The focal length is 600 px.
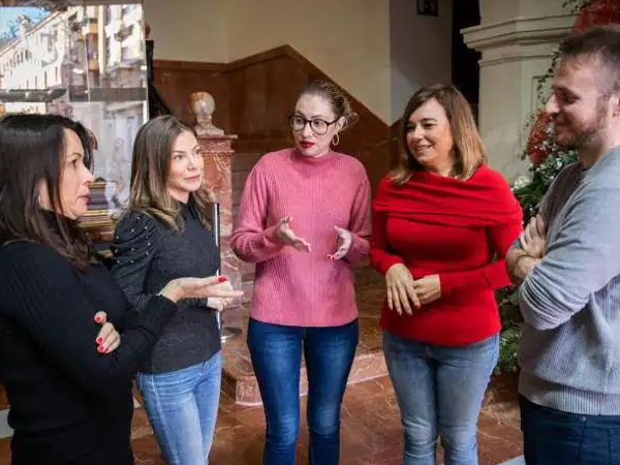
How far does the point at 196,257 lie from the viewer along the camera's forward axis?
5.40 feet

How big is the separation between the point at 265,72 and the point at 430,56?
6.76 feet

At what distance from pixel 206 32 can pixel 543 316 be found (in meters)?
7.08

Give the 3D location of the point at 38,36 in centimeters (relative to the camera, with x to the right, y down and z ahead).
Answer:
(-167, -121, 370)

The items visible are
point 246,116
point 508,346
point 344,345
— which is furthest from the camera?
point 246,116

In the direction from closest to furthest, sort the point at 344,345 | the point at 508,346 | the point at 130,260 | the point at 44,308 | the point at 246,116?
the point at 44,308
the point at 130,260
the point at 344,345
the point at 508,346
the point at 246,116

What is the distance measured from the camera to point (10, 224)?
1.17 metres

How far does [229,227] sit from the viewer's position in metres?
4.03

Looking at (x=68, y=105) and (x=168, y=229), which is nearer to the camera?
(x=168, y=229)

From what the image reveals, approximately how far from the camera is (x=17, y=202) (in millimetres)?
1179

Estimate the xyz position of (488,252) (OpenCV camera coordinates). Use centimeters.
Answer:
(53, 6, 180)

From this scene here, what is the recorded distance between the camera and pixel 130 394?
1378mm

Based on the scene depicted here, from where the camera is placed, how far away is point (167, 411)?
1598 millimetres

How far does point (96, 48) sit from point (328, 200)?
259 cm

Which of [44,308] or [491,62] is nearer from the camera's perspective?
[44,308]

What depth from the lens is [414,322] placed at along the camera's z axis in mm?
1778

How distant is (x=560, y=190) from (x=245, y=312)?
337 cm

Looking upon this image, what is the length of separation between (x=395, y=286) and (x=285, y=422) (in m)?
0.61

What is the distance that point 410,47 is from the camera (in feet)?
18.5

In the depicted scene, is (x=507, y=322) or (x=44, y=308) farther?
(x=507, y=322)

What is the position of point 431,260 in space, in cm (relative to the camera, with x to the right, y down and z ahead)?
(36, 8, 179)

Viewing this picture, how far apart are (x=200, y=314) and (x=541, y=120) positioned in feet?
7.04

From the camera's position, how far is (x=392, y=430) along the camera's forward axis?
3.05 metres
